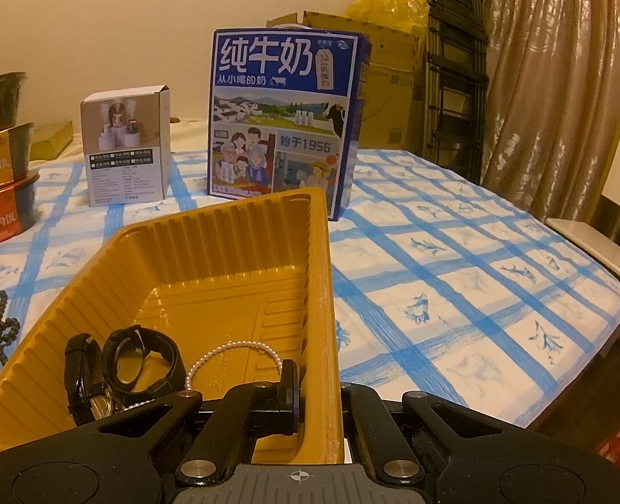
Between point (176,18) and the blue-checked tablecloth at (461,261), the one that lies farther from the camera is point (176,18).
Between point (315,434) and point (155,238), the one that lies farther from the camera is point (155,238).
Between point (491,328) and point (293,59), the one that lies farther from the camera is point (293,59).
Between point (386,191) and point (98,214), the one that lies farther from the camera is point (386,191).
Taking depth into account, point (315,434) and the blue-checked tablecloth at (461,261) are 42.5 centimeters apart.
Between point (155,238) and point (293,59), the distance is 30.8 centimeters.
